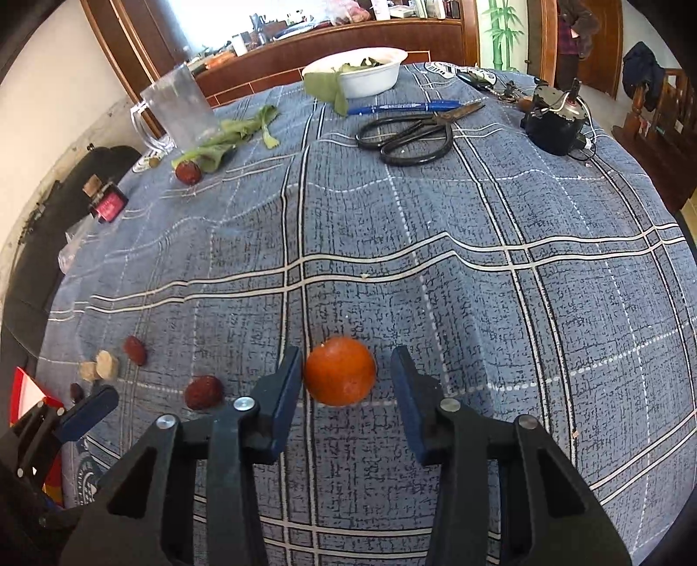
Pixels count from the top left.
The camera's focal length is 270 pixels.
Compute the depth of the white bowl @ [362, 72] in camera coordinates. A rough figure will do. 25 centimeters
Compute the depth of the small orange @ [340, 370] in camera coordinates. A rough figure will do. 11 centimeters
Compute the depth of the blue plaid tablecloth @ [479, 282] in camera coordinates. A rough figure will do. 14 centimeters
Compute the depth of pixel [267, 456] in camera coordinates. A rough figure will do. 6 centimeters
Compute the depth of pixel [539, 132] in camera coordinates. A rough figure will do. 18 centimeters
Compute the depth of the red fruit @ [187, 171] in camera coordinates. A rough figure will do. 27 centimeters
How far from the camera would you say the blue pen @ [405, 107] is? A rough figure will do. 25 centimeters
